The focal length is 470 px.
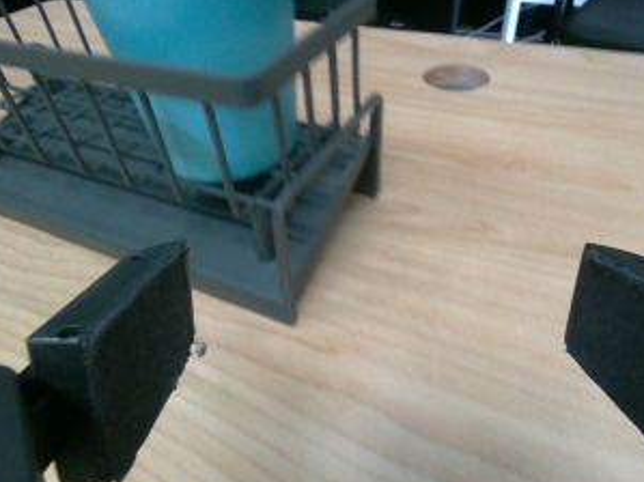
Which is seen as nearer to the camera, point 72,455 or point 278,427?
point 72,455

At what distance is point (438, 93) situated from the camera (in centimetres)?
33.6

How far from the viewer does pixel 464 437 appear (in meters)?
0.152

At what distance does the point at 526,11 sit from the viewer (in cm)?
179.2

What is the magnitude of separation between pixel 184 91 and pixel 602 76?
327 mm

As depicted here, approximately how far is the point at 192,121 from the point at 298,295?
79 mm

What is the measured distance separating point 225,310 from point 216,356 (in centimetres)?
2.3

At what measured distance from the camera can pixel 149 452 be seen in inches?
6.19

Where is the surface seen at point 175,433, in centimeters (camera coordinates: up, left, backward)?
(-6.7, 5.1, -16.2)

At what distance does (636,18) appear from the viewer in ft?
2.817

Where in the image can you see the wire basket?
(263, 265)

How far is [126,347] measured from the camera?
6.8 centimetres

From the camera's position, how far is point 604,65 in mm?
351

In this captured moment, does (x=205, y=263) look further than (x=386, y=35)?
No

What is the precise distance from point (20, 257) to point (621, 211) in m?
0.301

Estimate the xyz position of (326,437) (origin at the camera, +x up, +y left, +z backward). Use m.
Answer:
(-0.066, -0.002, -0.156)

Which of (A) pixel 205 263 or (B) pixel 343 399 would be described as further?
(A) pixel 205 263

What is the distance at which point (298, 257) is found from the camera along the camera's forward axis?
191 mm
